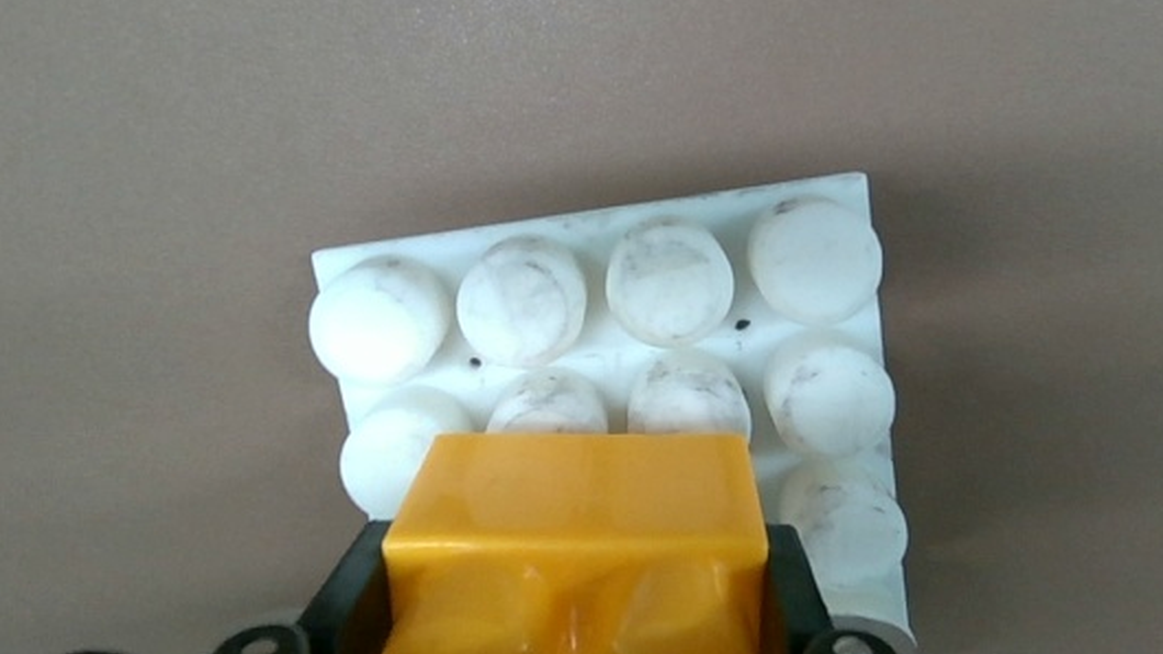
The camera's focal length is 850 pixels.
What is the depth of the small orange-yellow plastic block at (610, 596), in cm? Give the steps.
Physical size ~ 5.9 cm
Endpoints: (392, 594), (761, 598)
Apparent size = sqrt((761 - 392)**2 + (598 - 594)**2) = 369 px
Depth = focal length * physical size / apparent size = 850 * 5.9 / 369 = 13.6 cm
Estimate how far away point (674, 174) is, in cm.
20.0
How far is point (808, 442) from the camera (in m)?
0.186
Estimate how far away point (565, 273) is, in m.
0.182
